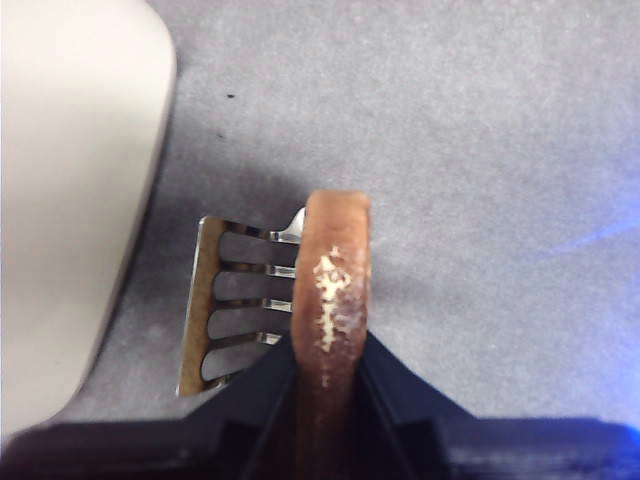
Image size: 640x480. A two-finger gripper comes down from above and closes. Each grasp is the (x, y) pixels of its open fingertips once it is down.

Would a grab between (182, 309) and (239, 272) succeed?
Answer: Yes

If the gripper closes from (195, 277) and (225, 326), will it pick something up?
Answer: No

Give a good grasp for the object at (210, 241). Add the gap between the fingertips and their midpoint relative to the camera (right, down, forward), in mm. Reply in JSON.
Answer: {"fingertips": [[183, 302], [237, 302]], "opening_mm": 29, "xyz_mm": [-59, 31, 230]}

